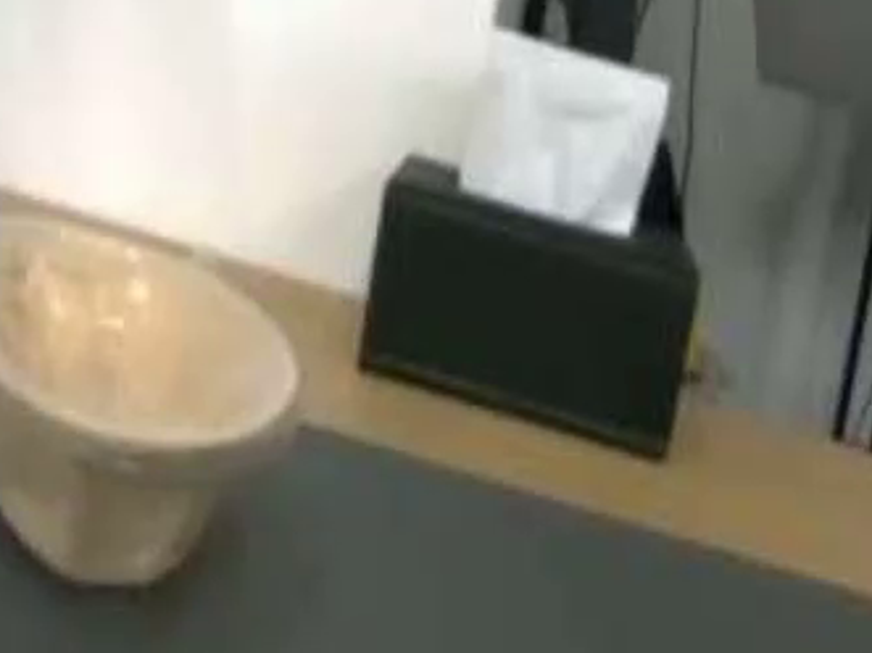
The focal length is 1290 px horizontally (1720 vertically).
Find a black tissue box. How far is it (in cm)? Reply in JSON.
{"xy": [549, 319], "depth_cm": 77.3}
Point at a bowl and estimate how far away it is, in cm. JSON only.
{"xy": [127, 380], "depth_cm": 58.5}
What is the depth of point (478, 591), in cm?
56.6
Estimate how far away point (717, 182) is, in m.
3.035
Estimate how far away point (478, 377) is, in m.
0.784
